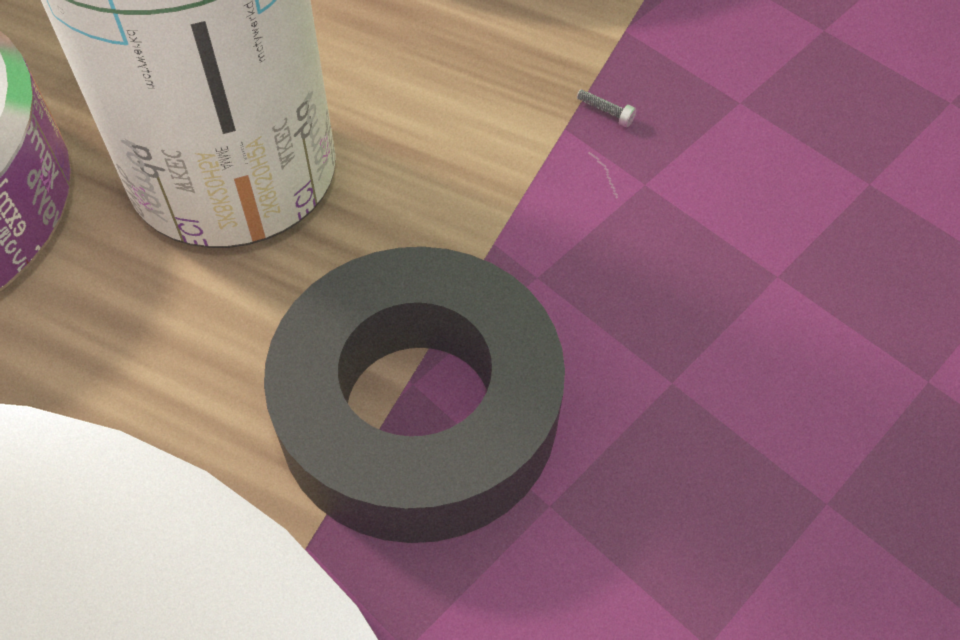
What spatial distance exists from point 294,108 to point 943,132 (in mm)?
175

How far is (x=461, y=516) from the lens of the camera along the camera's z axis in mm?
195

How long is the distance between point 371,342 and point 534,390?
4.1cm

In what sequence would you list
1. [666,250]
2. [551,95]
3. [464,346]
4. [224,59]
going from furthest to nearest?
[551,95]
[666,250]
[464,346]
[224,59]

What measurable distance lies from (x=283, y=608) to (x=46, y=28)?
0.194m

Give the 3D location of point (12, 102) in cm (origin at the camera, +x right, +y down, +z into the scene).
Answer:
(-10.6, -4.9, 22.2)

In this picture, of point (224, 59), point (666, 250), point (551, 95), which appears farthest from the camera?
point (551, 95)

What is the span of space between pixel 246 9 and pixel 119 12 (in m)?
0.023

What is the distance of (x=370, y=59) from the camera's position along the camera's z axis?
28.0cm

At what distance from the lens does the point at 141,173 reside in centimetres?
22.0

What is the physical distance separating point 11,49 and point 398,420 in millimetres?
128

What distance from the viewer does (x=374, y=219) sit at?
0.249 m

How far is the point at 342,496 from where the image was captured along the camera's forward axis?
0.190 meters

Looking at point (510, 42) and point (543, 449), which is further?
point (510, 42)

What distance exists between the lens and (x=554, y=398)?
20.0 centimetres

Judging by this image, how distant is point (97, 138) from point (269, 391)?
10.7 centimetres

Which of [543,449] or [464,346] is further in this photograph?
[464,346]

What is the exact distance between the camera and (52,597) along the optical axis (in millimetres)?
186

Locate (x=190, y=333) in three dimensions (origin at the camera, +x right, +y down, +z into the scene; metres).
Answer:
(-0.068, 0.003, 0.230)

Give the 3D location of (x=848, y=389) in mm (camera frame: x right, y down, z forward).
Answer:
(84, 16, 224)

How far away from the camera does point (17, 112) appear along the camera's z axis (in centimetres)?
22.2

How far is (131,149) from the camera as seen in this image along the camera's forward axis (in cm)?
21.3

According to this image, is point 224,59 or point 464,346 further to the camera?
point 464,346
